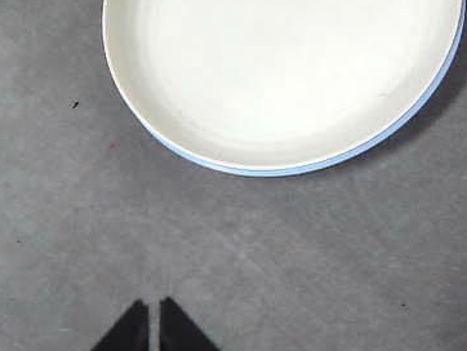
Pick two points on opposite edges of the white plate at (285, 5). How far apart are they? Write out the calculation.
Real size ≈ 20.1 cm
Edges: (103, 23), (461, 23)
Apparent size = 461 − 103 = 358 px
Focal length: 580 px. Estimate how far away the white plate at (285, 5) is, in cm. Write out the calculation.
Distance = focal length × real size / apparent size = 580 × 20.1 / 358 = 32.6 cm
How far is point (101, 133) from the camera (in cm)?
38.2
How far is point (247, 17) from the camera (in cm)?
36.4
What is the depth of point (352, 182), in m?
0.320
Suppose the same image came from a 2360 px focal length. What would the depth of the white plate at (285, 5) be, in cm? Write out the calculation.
Distance = focal length × real size / apparent size = 2360 × 20.1 / 358 = 132.5 cm
